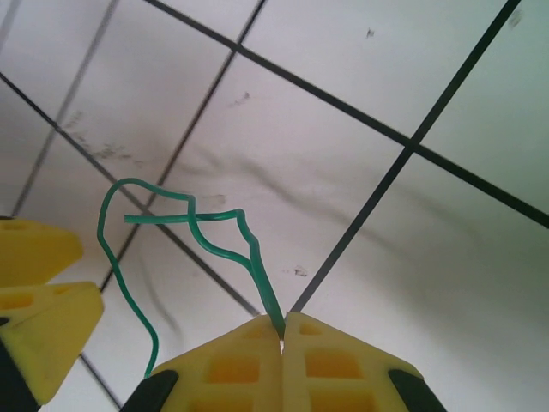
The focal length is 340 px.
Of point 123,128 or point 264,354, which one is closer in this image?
point 264,354

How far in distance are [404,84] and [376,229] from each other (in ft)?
0.197

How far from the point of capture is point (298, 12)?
157 millimetres

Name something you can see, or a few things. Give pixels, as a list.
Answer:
- green cable [255, 263]

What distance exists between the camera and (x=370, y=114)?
0.465 feet

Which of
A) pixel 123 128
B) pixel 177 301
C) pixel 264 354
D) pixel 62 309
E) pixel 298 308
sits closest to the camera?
pixel 264 354

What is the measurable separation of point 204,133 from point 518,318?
155mm

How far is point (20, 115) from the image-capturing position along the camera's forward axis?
242 mm

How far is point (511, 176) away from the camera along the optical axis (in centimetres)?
12.0

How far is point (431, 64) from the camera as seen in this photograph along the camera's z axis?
13.3 centimetres

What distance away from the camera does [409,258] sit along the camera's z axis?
0.436 ft

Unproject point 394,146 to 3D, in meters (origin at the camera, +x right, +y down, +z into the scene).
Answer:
(0.049, -0.026, 0.137)

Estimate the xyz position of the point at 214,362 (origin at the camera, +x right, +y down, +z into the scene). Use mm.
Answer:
(-12, 31, 69)

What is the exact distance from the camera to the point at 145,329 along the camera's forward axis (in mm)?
185

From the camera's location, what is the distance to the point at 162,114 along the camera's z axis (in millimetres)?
188

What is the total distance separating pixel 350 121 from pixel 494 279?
82mm

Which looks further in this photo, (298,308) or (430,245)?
(298,308)

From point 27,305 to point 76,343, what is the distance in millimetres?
22
